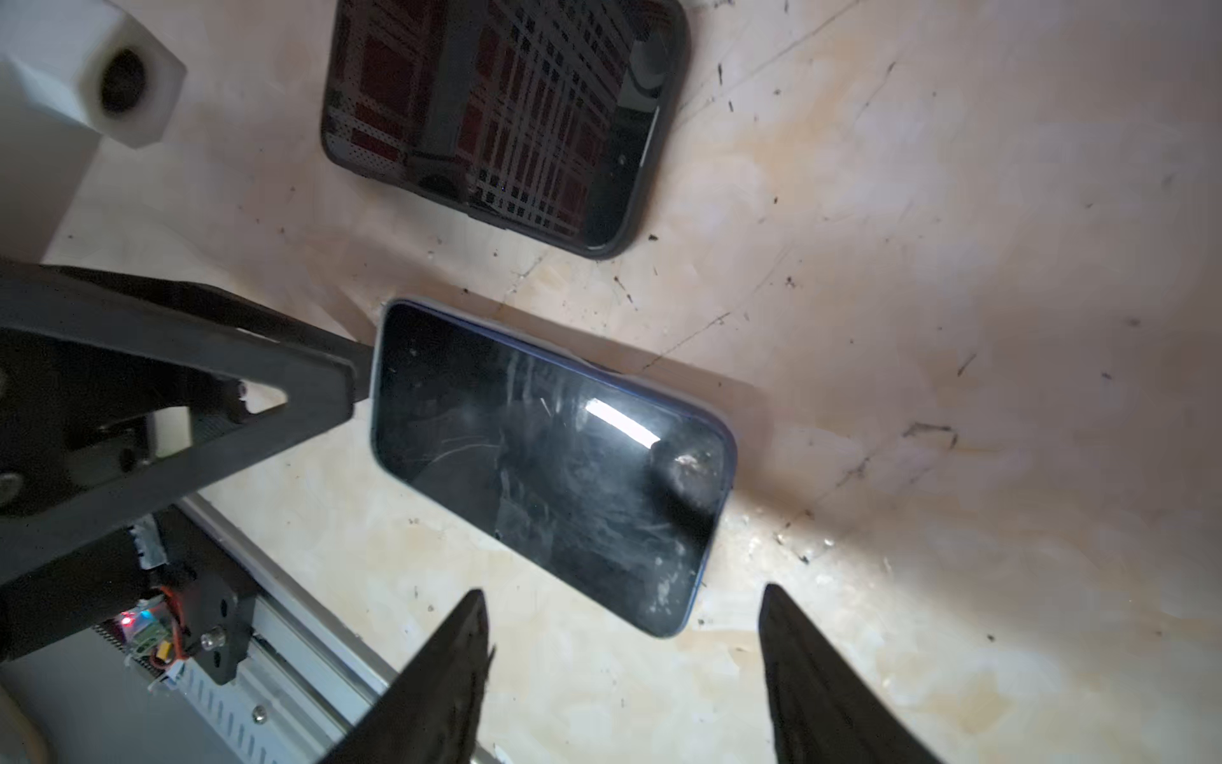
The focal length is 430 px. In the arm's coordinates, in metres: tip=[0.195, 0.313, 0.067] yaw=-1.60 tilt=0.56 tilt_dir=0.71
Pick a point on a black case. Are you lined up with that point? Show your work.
Black case: at (510, 119)
Where the gripper would land: (670, 530)
Gap right in the picture ≈ -0.056 m
Gap up in the picture ≈ 0.128 m
Picture right, in the arm's axes = (cos(yaw), sin(yaw)) = (cos(-1.60), sin(-1.60)) = (-0.029, -1.000)
Picture up, in the arm's axes = (-sin(yaw), cos(yaw)) = (1.000, -0.029)
Move = gap right × picture right + gap up × picture up = -0.056 × (-0.029, -1.000) + 0.128 × (1.000, -0.029) = (0.130, 0.052) m
Target = tip + move = (0.195, 0.313) + (0.130, 0.052) = (0.325, 0.365) m
Distance to move = √(0.130² + 0.052²) = 0.140 m
Lined up (within 0.02 m)? 0.140 ≥ 0.02, so no
